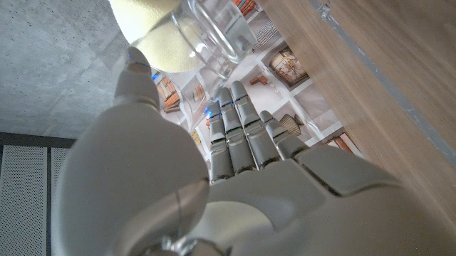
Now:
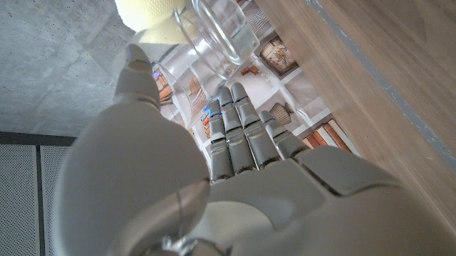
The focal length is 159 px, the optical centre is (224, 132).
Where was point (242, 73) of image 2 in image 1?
[251, 83]
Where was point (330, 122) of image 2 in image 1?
[342, 136]
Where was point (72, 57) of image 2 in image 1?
[85, 63]
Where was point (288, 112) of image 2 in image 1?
[297, 123]
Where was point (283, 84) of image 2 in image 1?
[293, 95]
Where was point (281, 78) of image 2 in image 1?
[290, 89]
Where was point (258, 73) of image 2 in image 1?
[267, 83]
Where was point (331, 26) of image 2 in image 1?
[347, 43]
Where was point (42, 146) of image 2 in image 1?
[53, 148]
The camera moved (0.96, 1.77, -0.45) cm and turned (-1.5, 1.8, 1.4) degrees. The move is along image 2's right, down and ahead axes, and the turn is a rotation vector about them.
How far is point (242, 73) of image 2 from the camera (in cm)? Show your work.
In image 1: (251, 83)
Lens distortion: small, but non-square pixels can throw off triangulation
Depth by eye ≈ 60.3 cm
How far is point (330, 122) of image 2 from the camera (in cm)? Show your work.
In image 1: (342, 136)
Lens distortion: small
Without the rotation = (342, 136) rotated by (1.5, -1.8, -1.4) degrees = (334, 129)
Disparity in y = 129 − 122 = 7 px, too small to triangulate
Depth by eye ≈ 46.2 cm
